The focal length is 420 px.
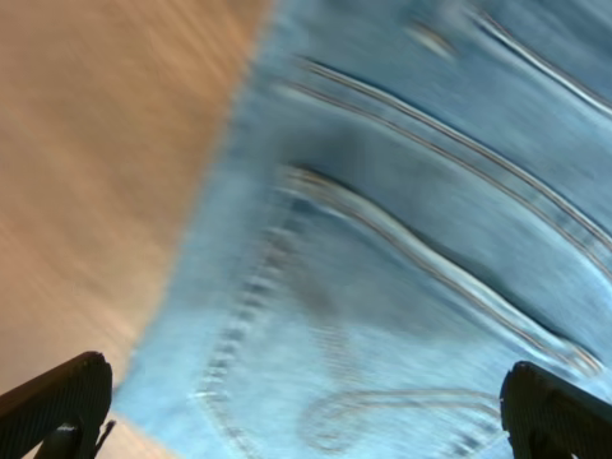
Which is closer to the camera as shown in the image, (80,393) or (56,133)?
(80,393)

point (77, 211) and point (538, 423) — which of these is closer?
point (538, 423)

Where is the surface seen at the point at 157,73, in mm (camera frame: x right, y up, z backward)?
(-79, 83, -220)

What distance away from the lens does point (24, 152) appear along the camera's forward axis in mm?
245

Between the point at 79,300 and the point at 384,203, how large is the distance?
20.4cm

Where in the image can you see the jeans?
(436, 230)

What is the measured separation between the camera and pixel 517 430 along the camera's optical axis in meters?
0.089

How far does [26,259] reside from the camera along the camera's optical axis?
0.265 m

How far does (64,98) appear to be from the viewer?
0.774 ft

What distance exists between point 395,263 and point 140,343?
171mm

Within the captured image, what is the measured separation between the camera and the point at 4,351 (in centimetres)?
28.4

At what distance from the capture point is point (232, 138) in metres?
0.211

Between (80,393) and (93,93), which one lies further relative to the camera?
(93,93)

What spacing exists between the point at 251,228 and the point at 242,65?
81 millimetres

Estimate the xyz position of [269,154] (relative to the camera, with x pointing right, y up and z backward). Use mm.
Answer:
(-18, 37, -204)

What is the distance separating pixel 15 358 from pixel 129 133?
0.182 metres

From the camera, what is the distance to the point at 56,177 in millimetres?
246

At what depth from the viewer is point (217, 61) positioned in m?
0.204
